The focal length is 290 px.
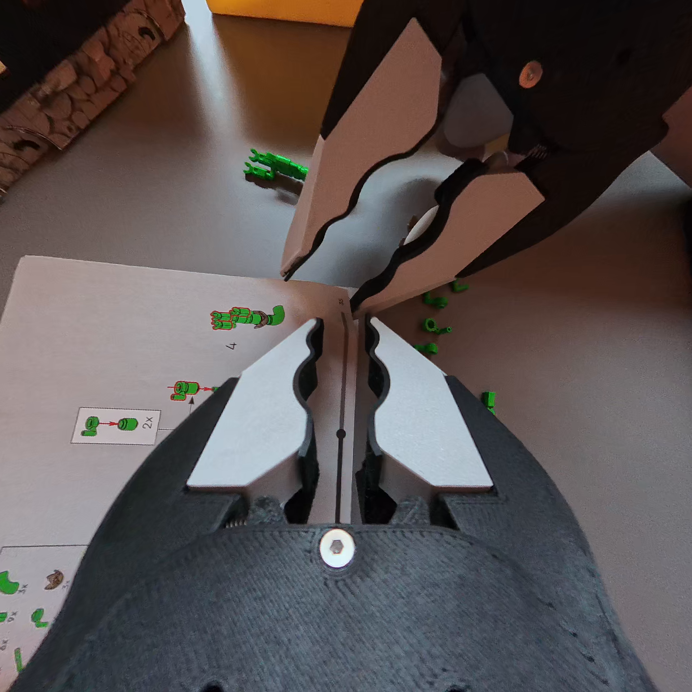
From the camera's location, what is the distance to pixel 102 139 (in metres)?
0.169

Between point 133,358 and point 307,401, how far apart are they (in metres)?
0.090

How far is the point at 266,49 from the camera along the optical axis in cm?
19.8

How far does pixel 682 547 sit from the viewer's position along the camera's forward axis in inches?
6.39

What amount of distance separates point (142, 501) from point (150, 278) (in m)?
0.133

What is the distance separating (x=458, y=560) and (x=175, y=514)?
0.178ft

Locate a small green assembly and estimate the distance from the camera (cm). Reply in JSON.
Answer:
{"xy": [277, 166], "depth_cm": 16.9}

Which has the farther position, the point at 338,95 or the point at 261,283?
the point at 261,283

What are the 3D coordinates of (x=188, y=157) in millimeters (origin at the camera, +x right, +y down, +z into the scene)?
(-94, -113, 174)

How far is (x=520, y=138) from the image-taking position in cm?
9.8

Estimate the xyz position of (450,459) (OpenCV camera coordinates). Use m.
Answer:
(0.025, 0.027, 0.069)

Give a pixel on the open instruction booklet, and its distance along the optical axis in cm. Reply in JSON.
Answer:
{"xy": [112, 337], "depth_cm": 14.7}

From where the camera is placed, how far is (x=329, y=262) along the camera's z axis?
17.2 cm

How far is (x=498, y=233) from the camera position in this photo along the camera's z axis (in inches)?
4.46

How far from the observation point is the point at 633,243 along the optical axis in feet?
0.666

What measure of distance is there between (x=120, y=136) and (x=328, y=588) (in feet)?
0.793

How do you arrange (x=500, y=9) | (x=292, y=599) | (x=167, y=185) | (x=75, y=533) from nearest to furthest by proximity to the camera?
(x=292, y=599)
(x=500, y=9)
(x=75, y=533)
(x=167, y=185)

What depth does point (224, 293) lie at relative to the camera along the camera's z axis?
0.523 feet

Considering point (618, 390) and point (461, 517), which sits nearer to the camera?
point (461, 517)
